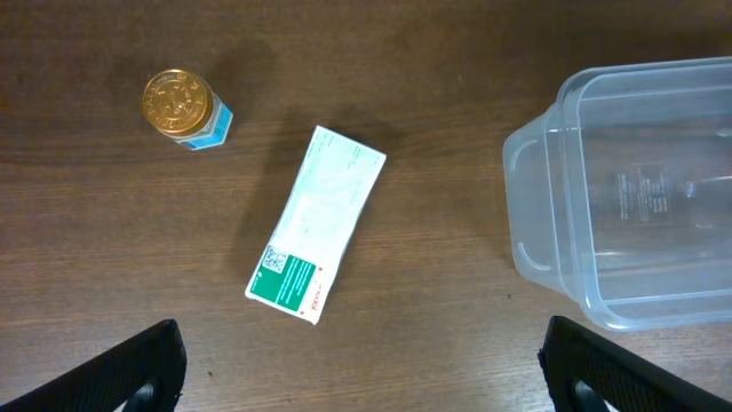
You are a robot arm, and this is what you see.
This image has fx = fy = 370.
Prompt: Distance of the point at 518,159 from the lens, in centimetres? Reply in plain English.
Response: Approximately 25.9 cm.

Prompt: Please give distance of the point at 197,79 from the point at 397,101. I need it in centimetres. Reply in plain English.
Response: Roughly 13.8 cm in a straight line.

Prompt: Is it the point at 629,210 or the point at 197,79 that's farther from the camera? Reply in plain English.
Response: The point at 629,210 is the farther one.

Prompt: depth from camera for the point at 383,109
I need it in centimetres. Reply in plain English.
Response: It's roughly 27.9 cm from the lens.

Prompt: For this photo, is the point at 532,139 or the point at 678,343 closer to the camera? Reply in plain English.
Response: Looks like the point at 532,139.

